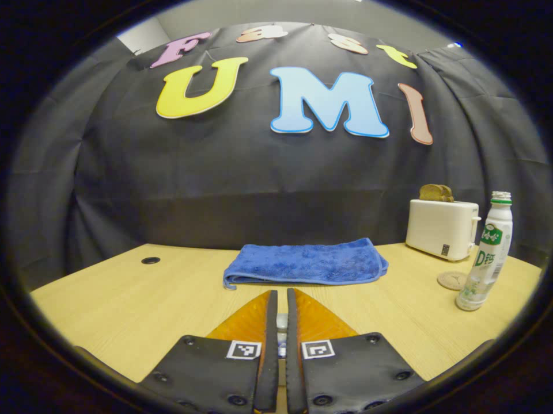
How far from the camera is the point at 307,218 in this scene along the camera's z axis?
517 millimetres

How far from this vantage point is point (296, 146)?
1.621ft

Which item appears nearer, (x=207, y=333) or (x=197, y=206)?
(x=207, y=333)

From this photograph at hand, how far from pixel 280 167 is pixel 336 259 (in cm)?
30.9

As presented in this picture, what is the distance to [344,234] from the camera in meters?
0.523

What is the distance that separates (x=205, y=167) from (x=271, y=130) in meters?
0.229

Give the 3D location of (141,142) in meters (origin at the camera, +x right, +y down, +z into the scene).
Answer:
(-0.486, -0.270, 0.493)

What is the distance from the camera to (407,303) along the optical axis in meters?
0.208

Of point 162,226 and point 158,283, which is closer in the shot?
point 158,283

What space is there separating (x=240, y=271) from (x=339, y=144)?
1.518 ft

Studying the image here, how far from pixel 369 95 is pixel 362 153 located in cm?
27.8

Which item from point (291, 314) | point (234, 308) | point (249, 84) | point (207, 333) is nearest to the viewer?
point (291, 314)

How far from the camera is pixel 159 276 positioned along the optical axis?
0.332m

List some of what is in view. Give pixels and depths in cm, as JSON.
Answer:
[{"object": "teapot lid knob", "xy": [282, 323], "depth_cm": 9.3}]

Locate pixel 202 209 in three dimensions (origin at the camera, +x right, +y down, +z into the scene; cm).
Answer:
(-22.3, 0.8, 52.3)

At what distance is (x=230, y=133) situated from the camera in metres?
0.495

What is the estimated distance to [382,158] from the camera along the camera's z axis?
1.605ft

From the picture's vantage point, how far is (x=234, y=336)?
7.2cm
